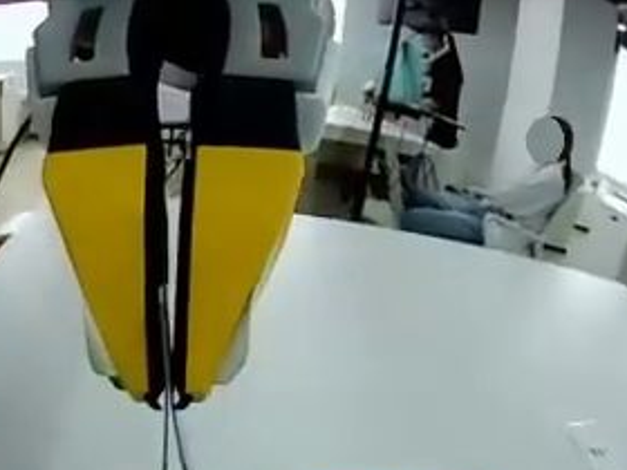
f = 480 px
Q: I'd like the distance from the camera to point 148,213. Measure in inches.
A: about 3.2 in
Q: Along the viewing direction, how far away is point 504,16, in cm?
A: about 407.2 cm
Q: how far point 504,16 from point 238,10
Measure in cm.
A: about 492.1 cm
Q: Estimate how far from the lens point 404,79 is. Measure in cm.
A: about 178.6 cm
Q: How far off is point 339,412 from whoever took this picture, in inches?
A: about 13.1 in
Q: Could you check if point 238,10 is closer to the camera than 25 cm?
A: yes
